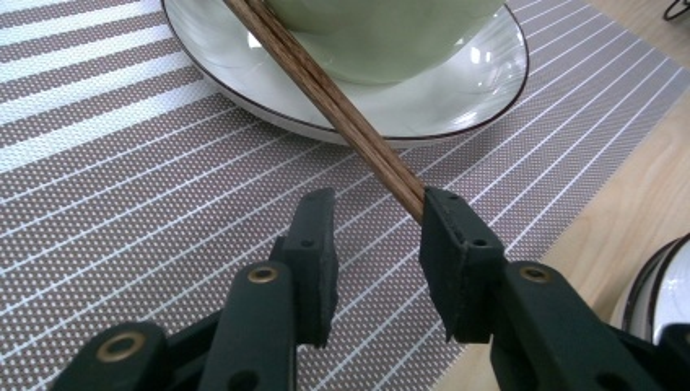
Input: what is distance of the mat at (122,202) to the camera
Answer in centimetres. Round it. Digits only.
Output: 13
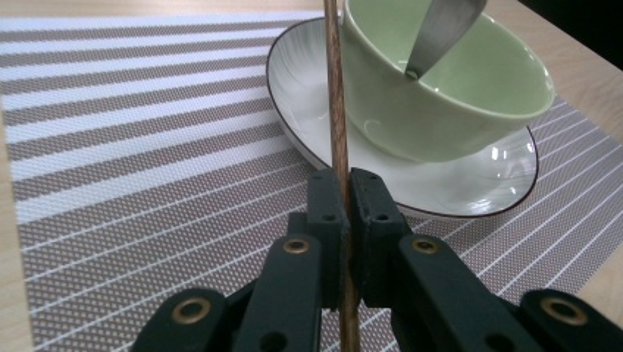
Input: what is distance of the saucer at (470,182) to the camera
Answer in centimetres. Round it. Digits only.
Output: 20
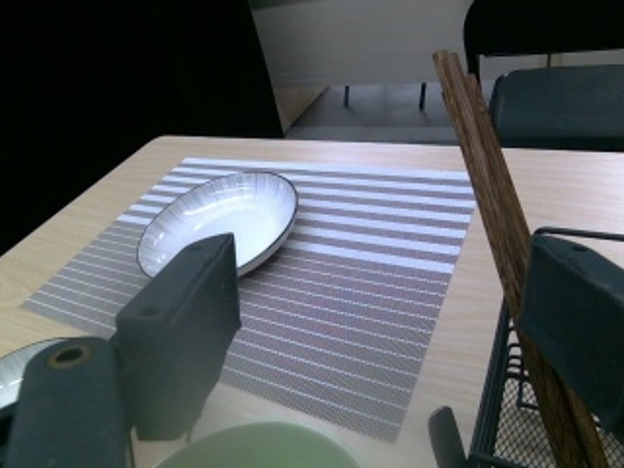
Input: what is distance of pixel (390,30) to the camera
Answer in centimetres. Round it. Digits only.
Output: 152
